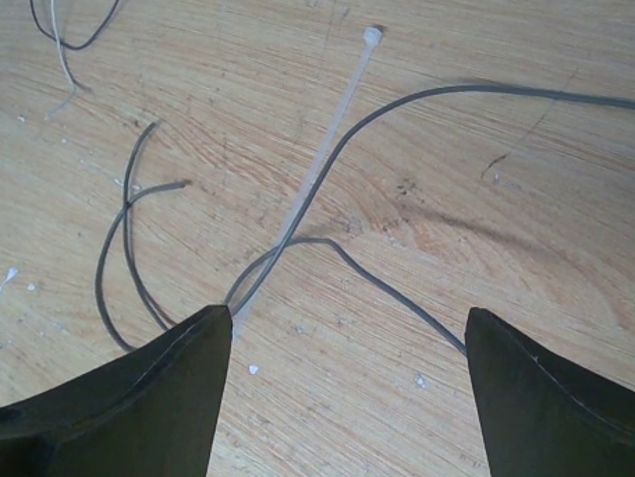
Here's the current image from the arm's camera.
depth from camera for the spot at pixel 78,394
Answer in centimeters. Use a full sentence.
The spot at pixel 78,394 lies at roughly 8.9 centimeters from the camera.

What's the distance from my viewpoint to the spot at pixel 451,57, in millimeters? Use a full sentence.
The distance from the camera to the spot at pixel 451,57 is 260 millimeters.

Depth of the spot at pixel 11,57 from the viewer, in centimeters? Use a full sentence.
The estimated depth of the spot at pixel 11,57 from the camera is 43.0 centimeters.

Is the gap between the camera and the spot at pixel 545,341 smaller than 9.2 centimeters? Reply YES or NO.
NO

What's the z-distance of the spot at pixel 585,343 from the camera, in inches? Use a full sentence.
Looking through the camera, the spot at pixel 585,343 is about 8.4 inches away.

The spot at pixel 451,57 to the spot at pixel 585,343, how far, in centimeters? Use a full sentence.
A straight line from the spot at pixel 451,57 to the spot at pixel 585,343 would be 14.5 centimeters long.

